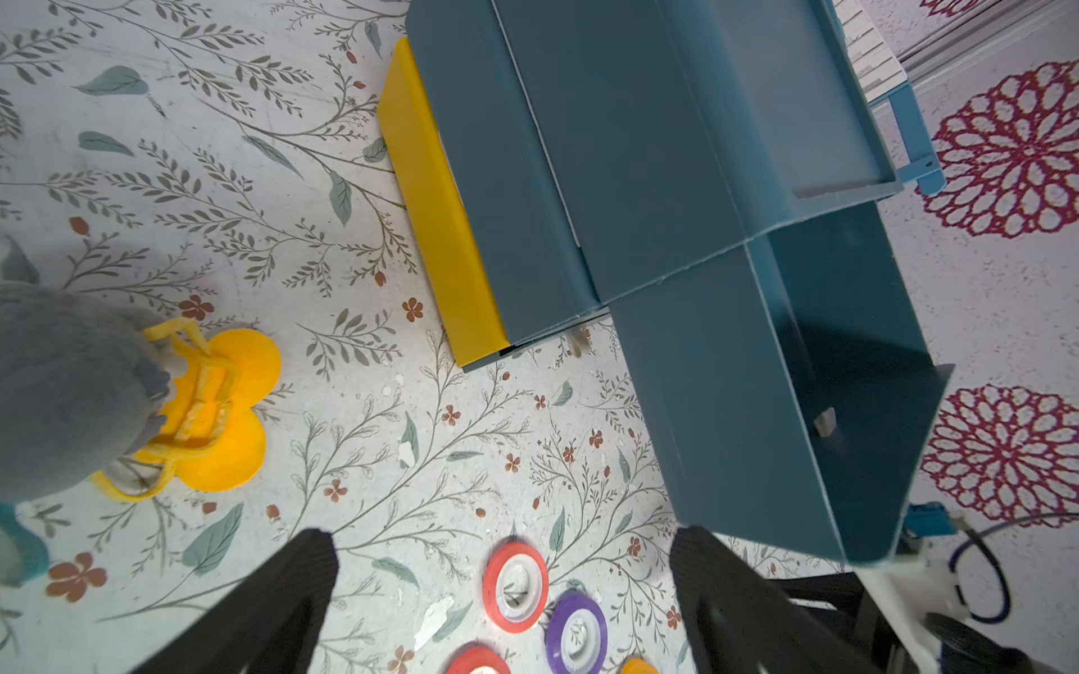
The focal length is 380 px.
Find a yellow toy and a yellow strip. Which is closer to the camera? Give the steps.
Yellow toy: pixel (208, 447), depth ≈ 19.3 cm
Yellow strip: pixel (470, 317), depth ≈ 25.0 cm
Comparison: 19.3 < 25.0
Answer: yellow toy
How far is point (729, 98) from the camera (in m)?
0.11
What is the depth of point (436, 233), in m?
0.26
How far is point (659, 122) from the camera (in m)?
0.12
